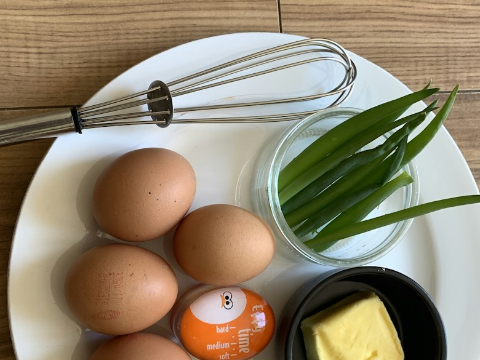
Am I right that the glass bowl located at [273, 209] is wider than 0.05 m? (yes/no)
yes
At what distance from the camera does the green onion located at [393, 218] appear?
0.442 m
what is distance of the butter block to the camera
0.447 m
